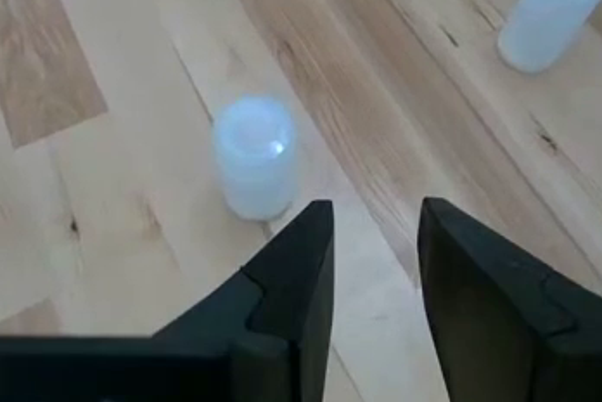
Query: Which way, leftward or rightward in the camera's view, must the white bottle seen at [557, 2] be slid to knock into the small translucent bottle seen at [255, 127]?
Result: leftward
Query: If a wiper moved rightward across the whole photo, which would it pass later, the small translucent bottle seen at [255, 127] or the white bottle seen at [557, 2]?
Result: the white bottle
